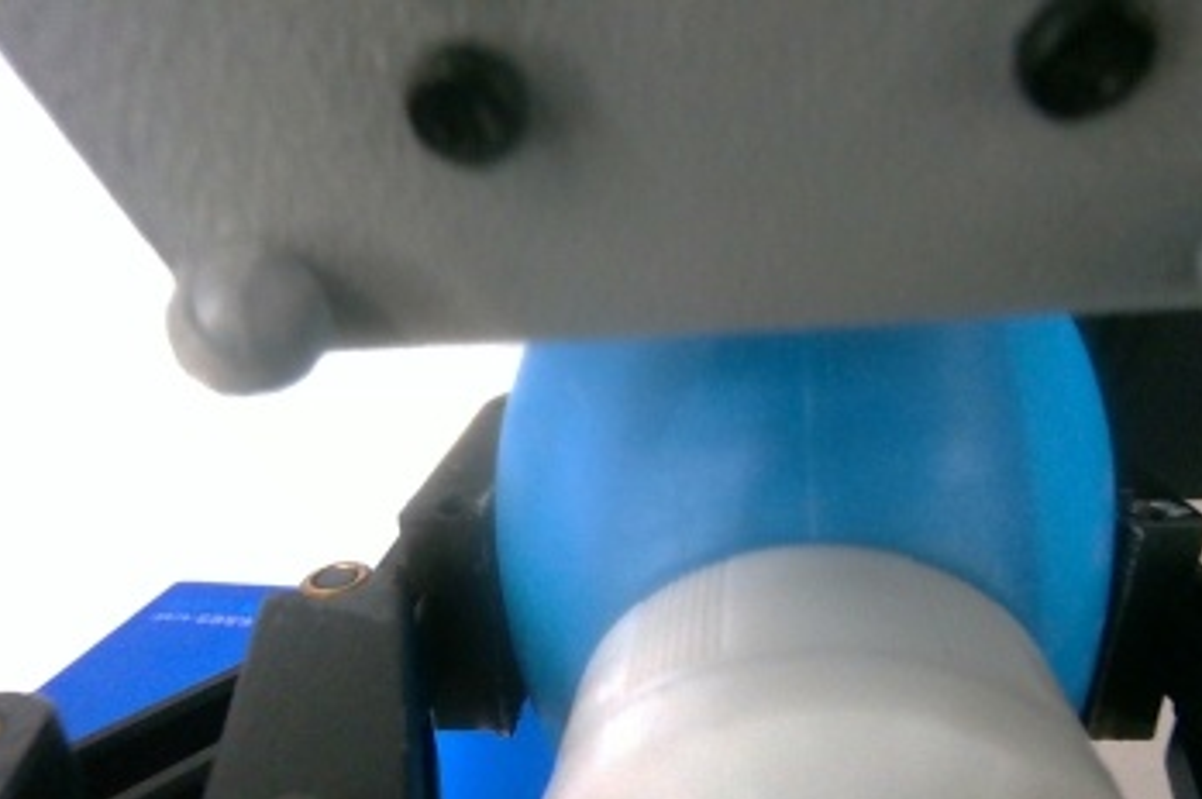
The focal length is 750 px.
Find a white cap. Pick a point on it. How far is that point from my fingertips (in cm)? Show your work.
Where the fingertips would meet: at (756, 463), depth ≈ 11.4 cm
White cap: at (817, 690), depth ≈ 5.1 cm
Forward = object depth - fingertip depth = 5.1 - 11.4 = -6.3 cm
Right of the fingertips ≈ -0.1 cm
Down from the fingertips ≈ 1.1 cm
Distance = √(forward² + right² + down²) = √((-6.3)² + (-0.1)² + 1.1²) = 6.4 cm
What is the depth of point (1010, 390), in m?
0.067
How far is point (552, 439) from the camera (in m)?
0.072
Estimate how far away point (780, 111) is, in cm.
4.3
